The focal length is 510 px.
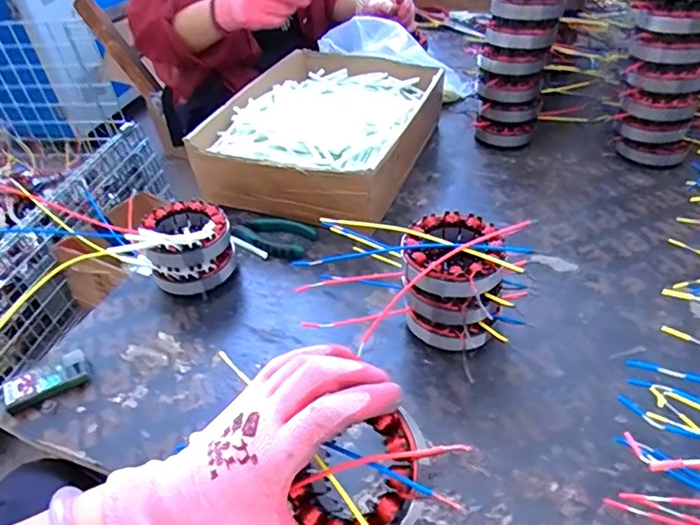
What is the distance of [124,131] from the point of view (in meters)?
1.288

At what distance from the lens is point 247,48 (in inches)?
37.36

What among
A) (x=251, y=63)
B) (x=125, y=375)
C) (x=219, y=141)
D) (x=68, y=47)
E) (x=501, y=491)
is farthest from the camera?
(x=68, y=47)

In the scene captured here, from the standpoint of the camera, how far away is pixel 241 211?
0.626 metres

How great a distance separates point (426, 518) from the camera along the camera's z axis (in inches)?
13.88

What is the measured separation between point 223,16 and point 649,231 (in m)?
0.665

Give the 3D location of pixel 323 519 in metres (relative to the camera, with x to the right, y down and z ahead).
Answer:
(-0.016, 0.150, 0.295)

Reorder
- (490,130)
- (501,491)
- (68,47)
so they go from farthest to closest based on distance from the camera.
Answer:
(68,47)
(490,130)
(501,491)

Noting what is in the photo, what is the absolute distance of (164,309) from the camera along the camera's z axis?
52.3 centimetres

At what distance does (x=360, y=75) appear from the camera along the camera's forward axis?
768 mm

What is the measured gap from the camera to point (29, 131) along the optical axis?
1406 mm

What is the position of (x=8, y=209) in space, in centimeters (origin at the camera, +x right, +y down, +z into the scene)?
(-79.2, -12.4, 117.2)

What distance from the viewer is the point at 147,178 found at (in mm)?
1358

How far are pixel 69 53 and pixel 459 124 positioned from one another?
3.213 feet

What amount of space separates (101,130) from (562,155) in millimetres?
1302

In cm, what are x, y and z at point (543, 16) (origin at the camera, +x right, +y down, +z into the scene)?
(23.5, -29.9, 61.5)

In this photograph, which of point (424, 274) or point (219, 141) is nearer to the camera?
point (424, 274)

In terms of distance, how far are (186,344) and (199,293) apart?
0.062m

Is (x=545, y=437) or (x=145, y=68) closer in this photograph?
(x=545, y=437)

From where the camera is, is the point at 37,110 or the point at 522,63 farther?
the point at 37,110

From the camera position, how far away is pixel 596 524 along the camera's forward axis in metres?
0.343

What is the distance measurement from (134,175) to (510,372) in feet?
3.838

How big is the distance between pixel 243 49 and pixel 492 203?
591 mm
